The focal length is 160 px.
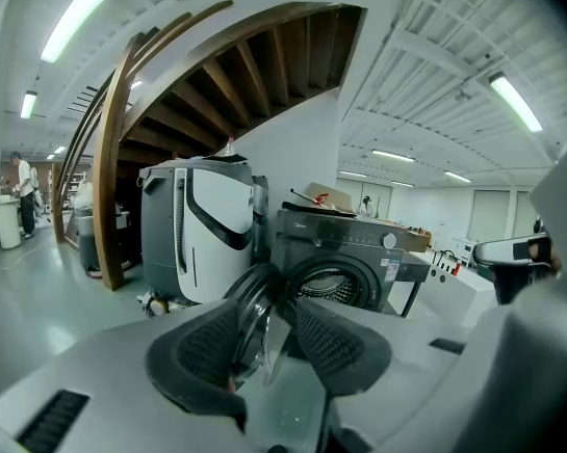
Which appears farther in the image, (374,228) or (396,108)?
(396,108)

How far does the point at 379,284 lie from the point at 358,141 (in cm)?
447.0

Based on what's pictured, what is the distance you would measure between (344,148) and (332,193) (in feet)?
10.948

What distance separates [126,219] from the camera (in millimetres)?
1270

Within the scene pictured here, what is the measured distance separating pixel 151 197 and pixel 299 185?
1.745 meters

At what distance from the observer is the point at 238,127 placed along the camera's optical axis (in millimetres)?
1864

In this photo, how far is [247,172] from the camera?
38.15 inches

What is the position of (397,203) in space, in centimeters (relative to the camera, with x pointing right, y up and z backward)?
(504.5, 100.0, -615.2)

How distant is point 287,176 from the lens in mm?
2076

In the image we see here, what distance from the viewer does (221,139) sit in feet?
6.335

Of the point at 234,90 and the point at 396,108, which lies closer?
the point at 234,90

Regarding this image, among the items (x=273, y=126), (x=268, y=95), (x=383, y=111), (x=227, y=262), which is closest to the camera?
(x=227, y=262)

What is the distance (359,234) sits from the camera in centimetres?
64.8

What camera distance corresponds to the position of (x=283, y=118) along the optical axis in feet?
6.186

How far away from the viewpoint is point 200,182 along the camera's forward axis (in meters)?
0.744

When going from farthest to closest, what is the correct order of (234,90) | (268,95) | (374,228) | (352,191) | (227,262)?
(352,191), (268,95), (234,90), (227,262), (374,228)

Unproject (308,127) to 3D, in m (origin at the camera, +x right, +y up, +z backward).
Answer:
(0.362, 1.359, -1.940)

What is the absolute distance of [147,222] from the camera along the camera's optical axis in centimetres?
77.3

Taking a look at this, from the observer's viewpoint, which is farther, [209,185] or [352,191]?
[352,191]

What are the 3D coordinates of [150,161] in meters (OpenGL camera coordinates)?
(-1.375, 0.683, -1.236)

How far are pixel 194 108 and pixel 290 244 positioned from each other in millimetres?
1436

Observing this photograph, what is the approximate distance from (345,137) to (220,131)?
3.494 m

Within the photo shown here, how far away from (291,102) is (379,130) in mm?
2481
